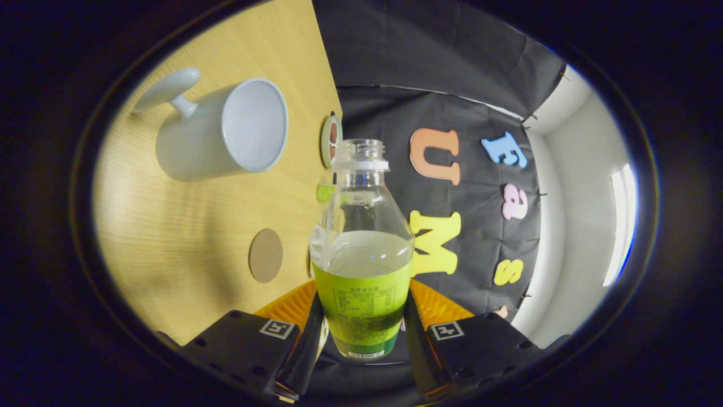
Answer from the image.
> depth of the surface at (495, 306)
Around 77.9 cm.
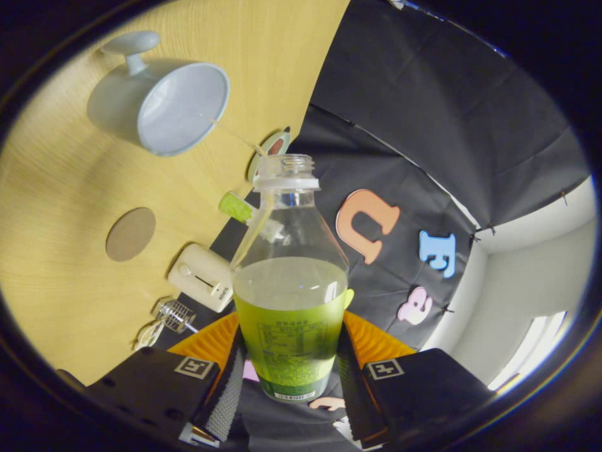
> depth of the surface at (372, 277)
Around 89.3 cm.
